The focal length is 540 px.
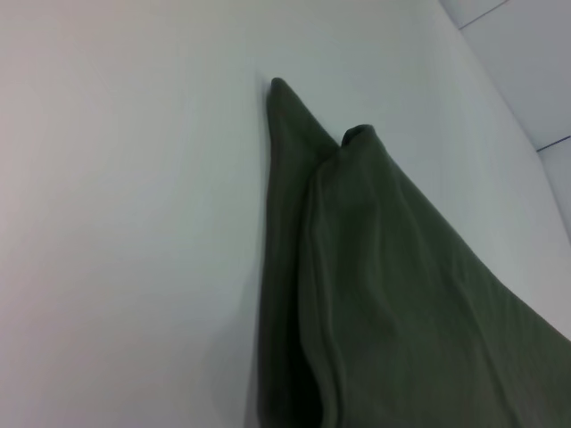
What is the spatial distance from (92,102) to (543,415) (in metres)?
0.450

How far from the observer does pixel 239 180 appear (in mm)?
248

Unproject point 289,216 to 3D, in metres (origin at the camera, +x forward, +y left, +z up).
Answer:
(0.263, -0.005, 0.001)

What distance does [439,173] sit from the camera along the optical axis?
20.53 inches

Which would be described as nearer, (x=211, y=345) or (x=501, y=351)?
(x=211, y=345)

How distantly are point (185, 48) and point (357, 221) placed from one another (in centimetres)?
13.2

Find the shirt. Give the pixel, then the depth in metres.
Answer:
[393, 295], 0.317 metres

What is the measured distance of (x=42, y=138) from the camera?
16.8 centimetres

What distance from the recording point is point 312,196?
0.936ft

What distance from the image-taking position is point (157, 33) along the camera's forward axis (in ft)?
0.799

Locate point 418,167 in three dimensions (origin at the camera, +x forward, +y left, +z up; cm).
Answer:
(47.8, -12.2, 4.5)

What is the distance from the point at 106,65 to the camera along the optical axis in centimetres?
20.7

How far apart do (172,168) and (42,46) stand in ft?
0.200

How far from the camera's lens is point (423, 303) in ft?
1.145

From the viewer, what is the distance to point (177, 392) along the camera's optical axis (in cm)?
16.9

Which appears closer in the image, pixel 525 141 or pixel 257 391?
pixel 257 391

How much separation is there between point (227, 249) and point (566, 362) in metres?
0.501

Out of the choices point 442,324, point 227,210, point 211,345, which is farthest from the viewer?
point 442,324

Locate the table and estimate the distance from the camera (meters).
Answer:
[126, 224], 0.181 meters
